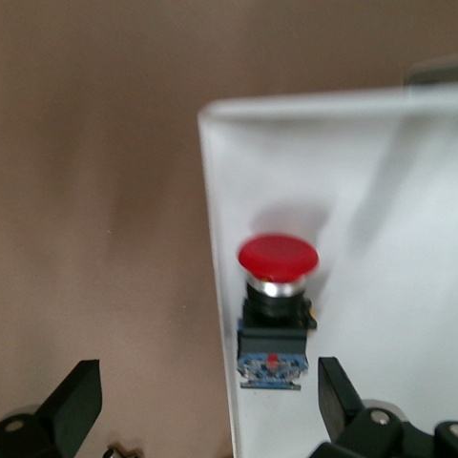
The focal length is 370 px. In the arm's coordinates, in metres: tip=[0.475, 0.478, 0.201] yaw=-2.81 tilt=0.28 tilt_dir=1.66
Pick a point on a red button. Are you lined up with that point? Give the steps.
Red button: pixel (277, 258)
Spot straight below the gripper: (220, 298)
Error right in the image: about 0.031 m
Error up in the image: about 0.035 m
Image right, in the arm's axes = (cos(yaw), sin(yaw)) = (cos(-2.81), sin(-2.81)) = (-0.946, -0.326)
Image up, in the arm's axes = (-sin(yaw), cos(yaw)) = (0.326, -0.946)
Move = error right * image right + error up * image up = 0.031 * (-0.946, -0.326) + 0.035 * (0.326, -0.946) = (-0.018, -0.043) m
Goal = tip + move = (0.475, 0.478) + (-0.018, -0.043) = (0.457, 0.435) m
Distance to move = sqrt((-0.018)^2 + (-0.043)^2) = 0.047 m
Lined up (within 0.02 m)? 0.047 >= 0.02, so no
